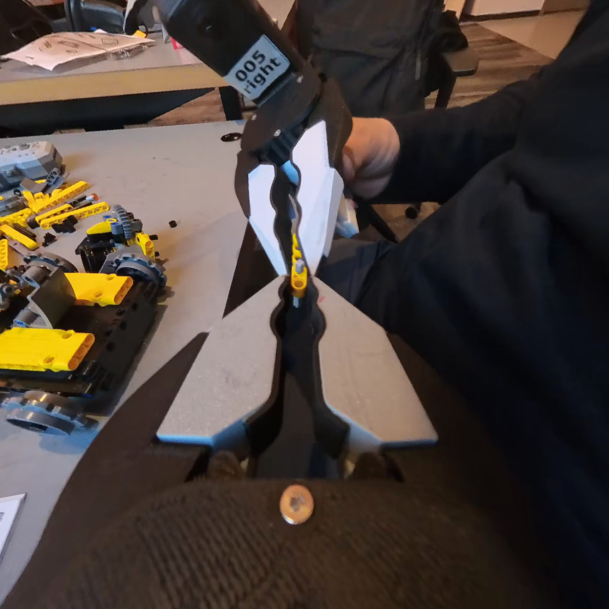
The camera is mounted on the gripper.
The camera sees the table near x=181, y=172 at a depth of 385 mm.
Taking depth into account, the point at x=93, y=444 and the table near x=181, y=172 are 404 mm apart.
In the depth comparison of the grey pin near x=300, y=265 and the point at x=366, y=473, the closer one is the point at x=366, y=473.
